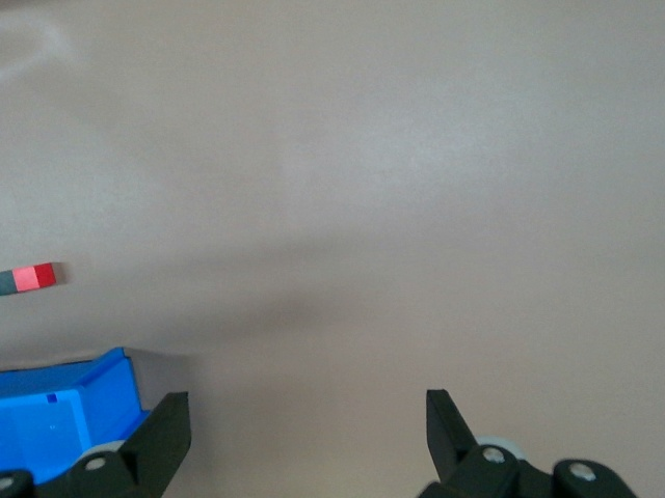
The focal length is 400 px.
- What is the depth value of the red cube at (45, 276)? (Unit: centimeters)
- I'd estimate 62.2cm.
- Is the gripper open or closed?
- The gripper is open.
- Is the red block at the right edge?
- No, it's at the left edge.
- Give me the range from the camera to the spot at (316, 173). (Unit: centimeters)
- The spot at (316, 173) sits about 60.4cm away.
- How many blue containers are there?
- One
